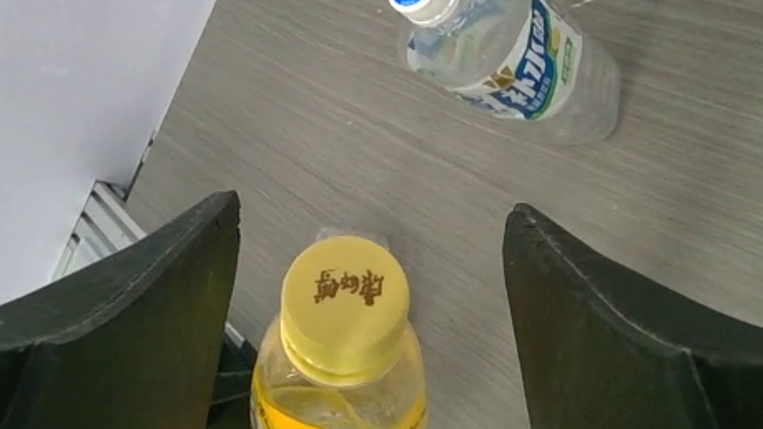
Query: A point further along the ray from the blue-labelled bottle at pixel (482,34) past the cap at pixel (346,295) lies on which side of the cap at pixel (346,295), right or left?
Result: left
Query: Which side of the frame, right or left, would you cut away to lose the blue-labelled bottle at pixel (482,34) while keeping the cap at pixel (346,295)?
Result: right
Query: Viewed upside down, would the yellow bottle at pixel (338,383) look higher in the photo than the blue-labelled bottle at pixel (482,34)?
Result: yes
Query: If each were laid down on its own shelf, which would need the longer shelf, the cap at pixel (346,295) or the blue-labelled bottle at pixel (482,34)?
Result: the blue-labelled bottle
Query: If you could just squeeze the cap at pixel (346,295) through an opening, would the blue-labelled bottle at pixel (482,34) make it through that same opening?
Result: no
